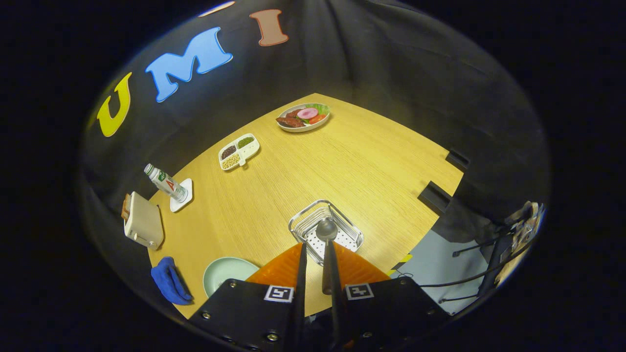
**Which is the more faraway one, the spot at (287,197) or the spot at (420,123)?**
spot at (420,123)

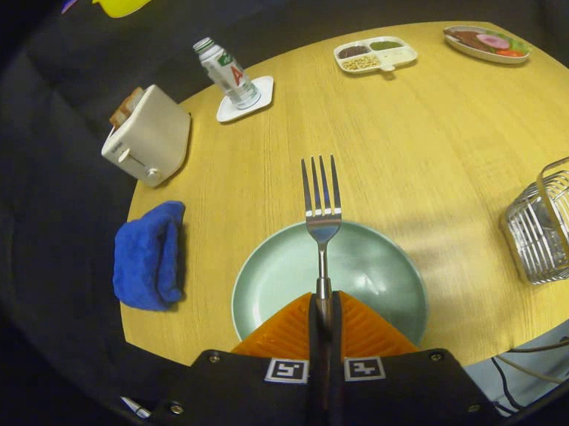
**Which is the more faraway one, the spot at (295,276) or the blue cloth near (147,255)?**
blue cloth near (147,255)

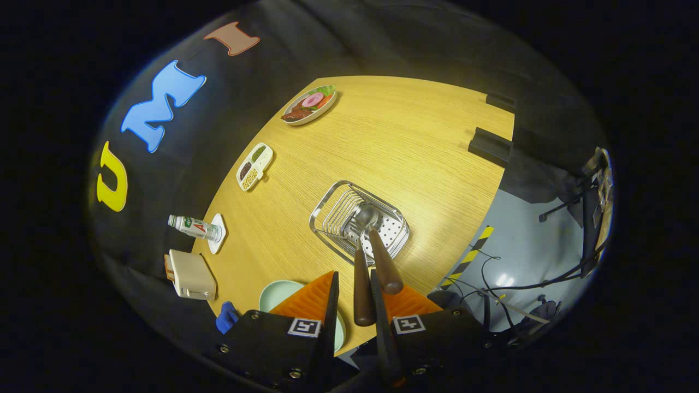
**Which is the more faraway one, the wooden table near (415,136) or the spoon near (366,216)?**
wooden table

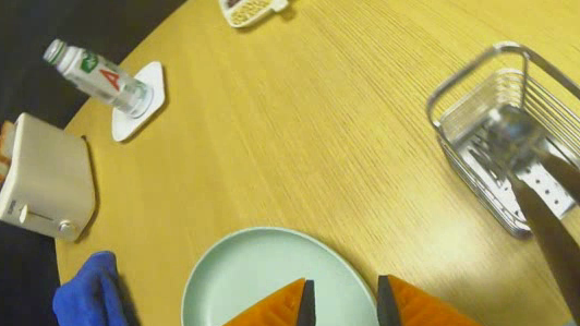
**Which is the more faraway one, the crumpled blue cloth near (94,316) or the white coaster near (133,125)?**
white coaster

